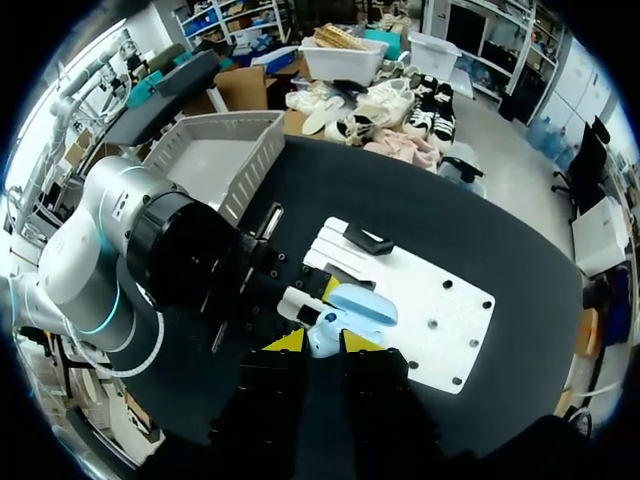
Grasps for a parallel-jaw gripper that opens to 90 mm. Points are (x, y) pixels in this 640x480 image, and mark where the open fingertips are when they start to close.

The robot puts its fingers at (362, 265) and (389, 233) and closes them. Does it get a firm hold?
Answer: Yes

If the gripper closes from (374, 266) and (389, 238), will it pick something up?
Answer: Yes

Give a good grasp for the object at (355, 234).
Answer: [[359, 257], [373, 232]]

